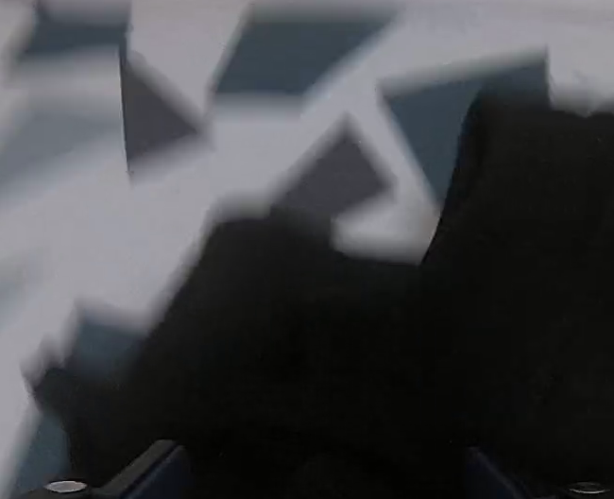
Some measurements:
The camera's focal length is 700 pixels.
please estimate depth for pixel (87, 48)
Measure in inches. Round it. About 16 inches from the camera.
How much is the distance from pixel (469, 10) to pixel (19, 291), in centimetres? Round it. Approximately 28 centimetres.
